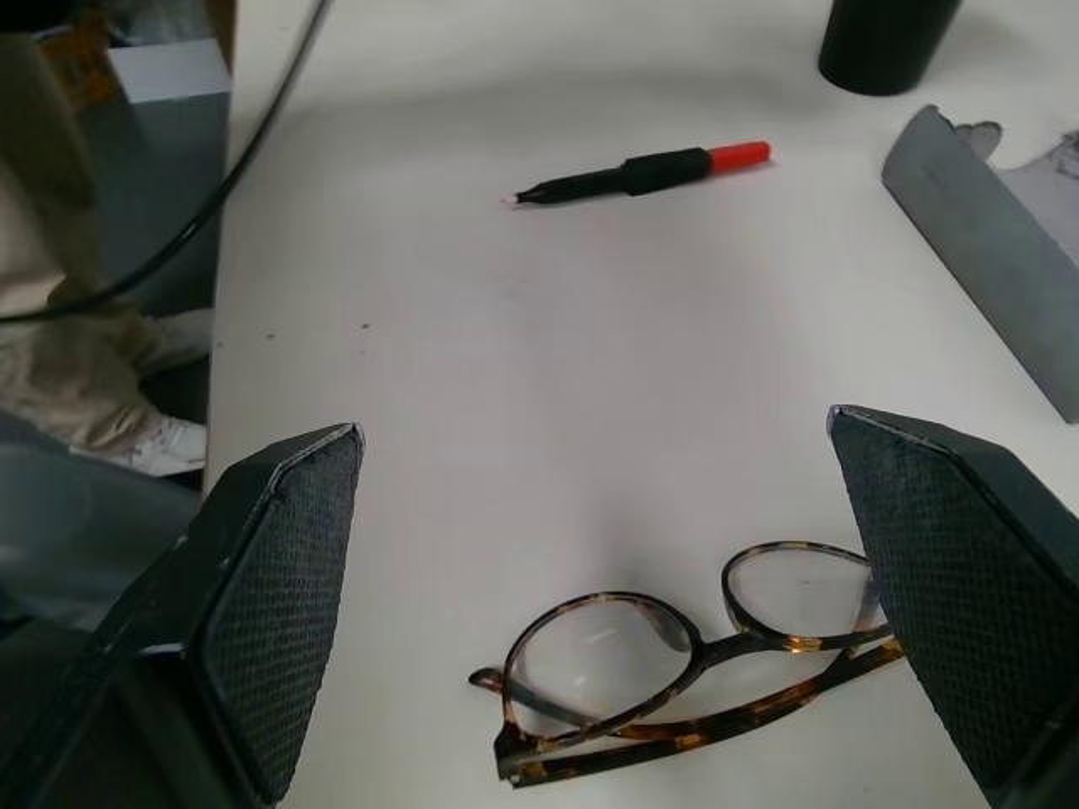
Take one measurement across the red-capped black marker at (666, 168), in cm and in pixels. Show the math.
True size ≈ 12.3 cm
Endpoints: (529, 203), (768, 143)
Size in the image = sqrt((768 - 529)^2 + (203 - 143)^2) = 246 px
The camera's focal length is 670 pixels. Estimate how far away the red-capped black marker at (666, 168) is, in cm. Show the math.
Distance = focal length * true size / size in the image = 670 * 12.3 / 246 = 33.5 cm
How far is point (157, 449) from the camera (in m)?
1.007
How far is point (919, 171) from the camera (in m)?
0.292
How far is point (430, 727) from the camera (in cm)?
17.4
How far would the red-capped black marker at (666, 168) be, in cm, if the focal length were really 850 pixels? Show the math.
Distance = focal length * true size / size in the image = 850 * 12.3 / 246 = 42.5 cm
